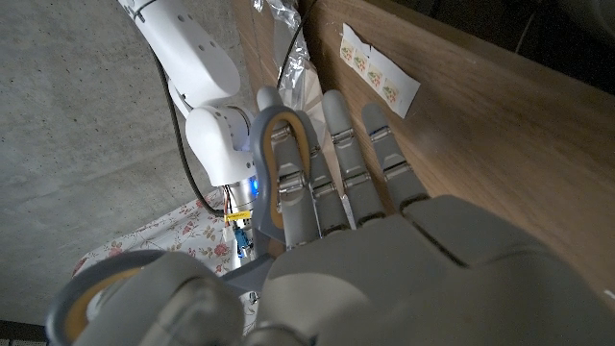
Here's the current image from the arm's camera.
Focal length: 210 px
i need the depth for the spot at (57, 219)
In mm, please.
It's roughly 898 mm from the lens.
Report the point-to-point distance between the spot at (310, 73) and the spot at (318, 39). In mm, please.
About 41 mm apart.
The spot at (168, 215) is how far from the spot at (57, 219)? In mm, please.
I'd say 410 mm.
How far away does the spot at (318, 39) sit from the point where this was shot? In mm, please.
290 mm from the camera.
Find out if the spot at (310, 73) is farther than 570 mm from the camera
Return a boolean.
false
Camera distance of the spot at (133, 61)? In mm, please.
It's roughly 683 mm from the lens.
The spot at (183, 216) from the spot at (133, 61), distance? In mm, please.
Around 600 mm.
